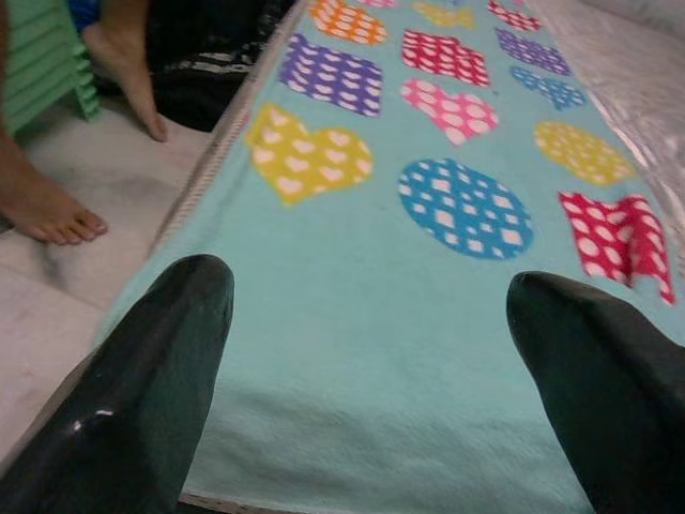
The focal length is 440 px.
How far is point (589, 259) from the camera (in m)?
0.400
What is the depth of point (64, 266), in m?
0.751
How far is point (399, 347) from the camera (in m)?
0.276
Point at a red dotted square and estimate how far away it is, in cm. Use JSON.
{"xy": [434, 54], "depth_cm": 63.7}
